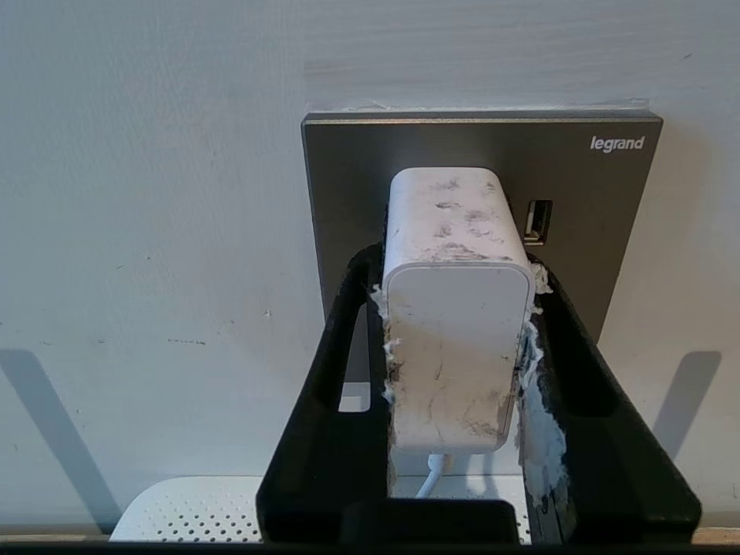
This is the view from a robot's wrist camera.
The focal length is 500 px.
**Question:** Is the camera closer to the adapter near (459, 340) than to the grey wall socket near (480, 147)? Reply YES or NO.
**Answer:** YES.

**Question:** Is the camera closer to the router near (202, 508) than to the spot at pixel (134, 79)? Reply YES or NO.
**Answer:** NO.

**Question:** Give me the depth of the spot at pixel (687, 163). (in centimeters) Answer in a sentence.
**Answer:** Looking through the camera, the spot at pixel (687, 163) is about 13.3 centimeters away.

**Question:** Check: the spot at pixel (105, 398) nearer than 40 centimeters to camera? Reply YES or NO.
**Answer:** YES.

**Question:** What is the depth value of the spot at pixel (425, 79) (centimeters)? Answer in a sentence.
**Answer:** Measured from the camera, the spot at pixel (425, 79) is 12.6 centimeters away.

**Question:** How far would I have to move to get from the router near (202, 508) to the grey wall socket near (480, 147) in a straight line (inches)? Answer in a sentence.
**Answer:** Between the router near (202, 508) and the grey wall socket near (480, 147), the distance is 7.2 inches.

